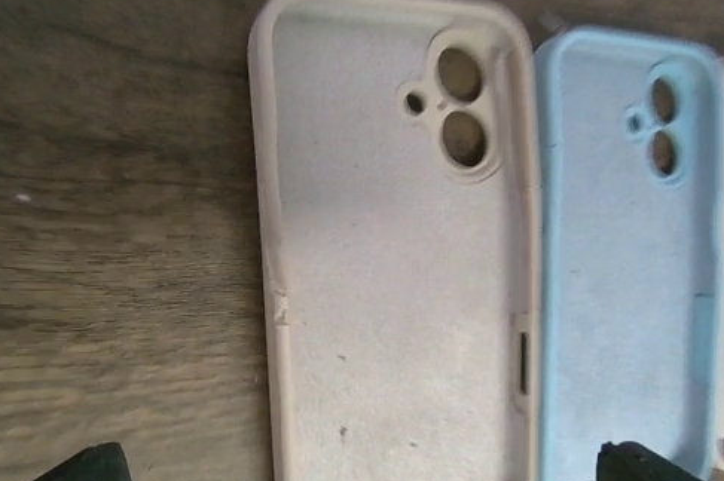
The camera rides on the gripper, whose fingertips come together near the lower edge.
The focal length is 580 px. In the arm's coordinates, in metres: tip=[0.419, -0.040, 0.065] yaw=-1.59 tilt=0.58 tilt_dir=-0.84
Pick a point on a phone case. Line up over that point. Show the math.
Phone case: pixel (403, 247)
Going straight down, the gripper lands at: (269, 399)
Gap right in the picture ≈ 0.036 m
Gap up in the picture ≈ 0.037 m
Picture right, in the arm's axes = (cos(yaw), sin(yaw)) = (cos(-1.59), sin(-1.59)) = (-0.019, -1.000)
Picture up, in the arm's axes = (-sin(yaw), cos(yaw)) = (1.000, -0.019)
Move = gap right × picture right + gap up × picture up = 0.036 × (-0.019, -1.000) + 0.037 × (1.000, -0.019) = (0.036, -0.037) m
Target = tip + move = (0.419, -0.040) + (0.036, -0.037) = (0.455, -0.077) m
Distance to move = √(0.036² + (-0.037)²) = 0.052 m
Lined up to begin with (within 0.02 m)? 0.052 ≥ 0.02, so no
